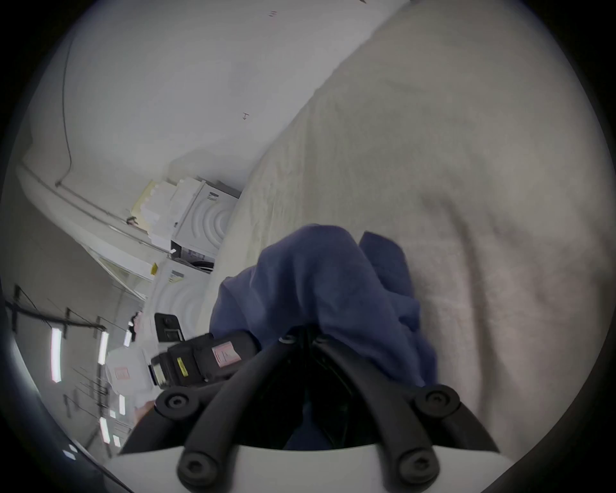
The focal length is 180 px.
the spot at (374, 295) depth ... 9.0 cm
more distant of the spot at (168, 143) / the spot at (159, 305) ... The spot at (168, 143)
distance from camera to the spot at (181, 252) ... 100.3 cm
